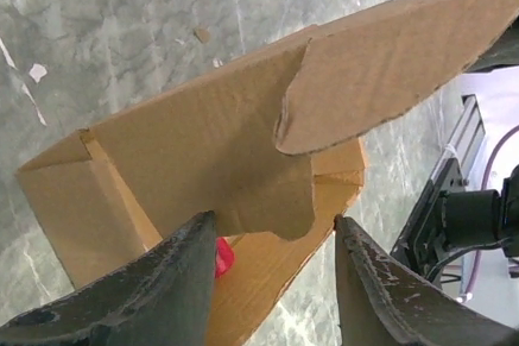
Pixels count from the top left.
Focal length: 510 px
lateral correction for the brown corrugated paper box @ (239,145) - 10 mm left.
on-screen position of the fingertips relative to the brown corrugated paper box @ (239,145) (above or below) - Below.
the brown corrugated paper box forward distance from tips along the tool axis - 15 mm.
